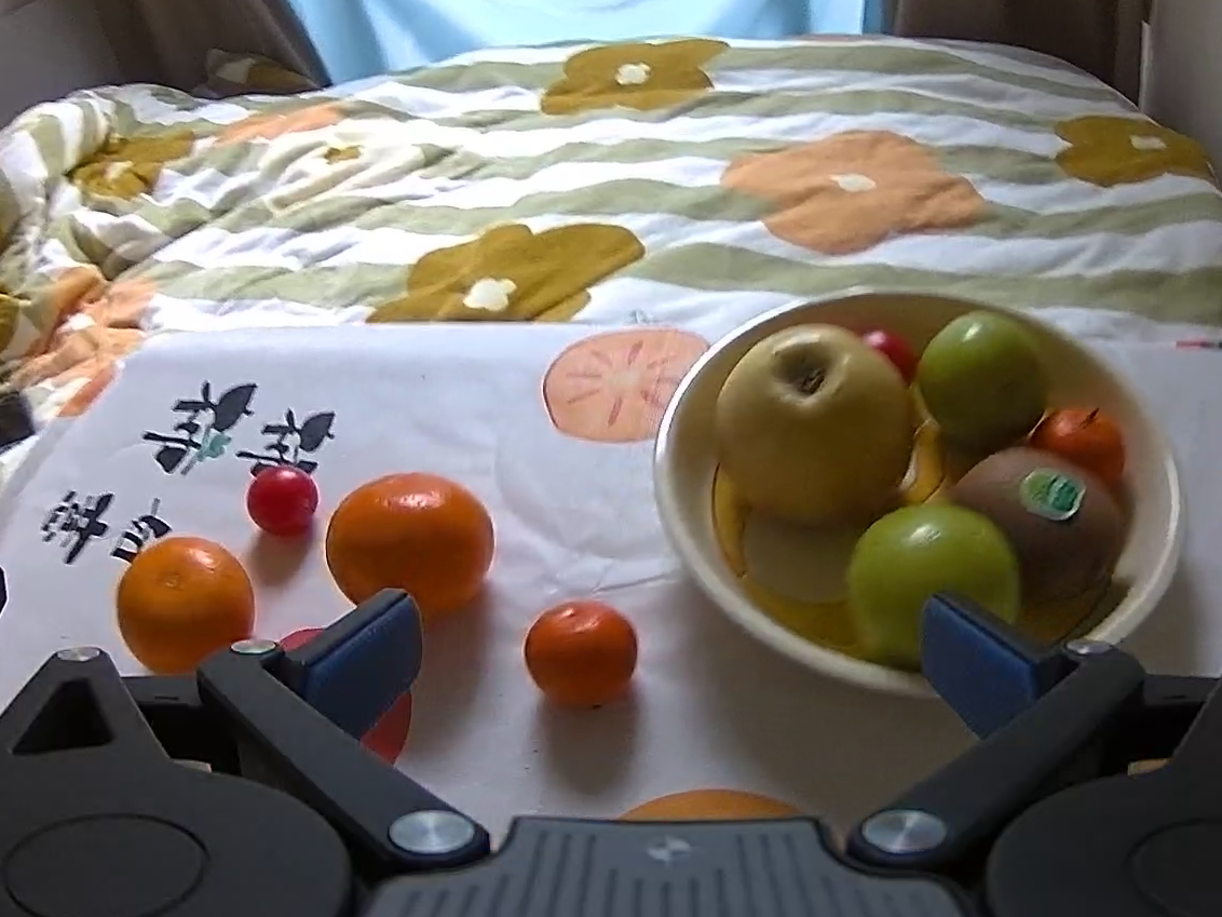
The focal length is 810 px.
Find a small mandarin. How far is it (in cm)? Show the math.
Location: (582, 652)
Opposite edges: (524, 654), (638, 654)
Size in pixels = 638 - 524 = 114 px
True size ≈ 3.7 cm
Distance from the camera = focal length · true size / size in pixels = 810 · 3.7 / 114 = 26.3 cm
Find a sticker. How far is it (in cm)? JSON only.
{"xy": [1044, 507], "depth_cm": 24.0}
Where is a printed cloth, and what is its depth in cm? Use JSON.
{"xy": [547, 750], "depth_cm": 24.2}
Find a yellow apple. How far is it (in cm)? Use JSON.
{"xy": [812, 422], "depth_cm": 26.1}
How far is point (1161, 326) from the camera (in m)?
0.624
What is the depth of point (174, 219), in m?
0.988
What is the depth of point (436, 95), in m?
1.182
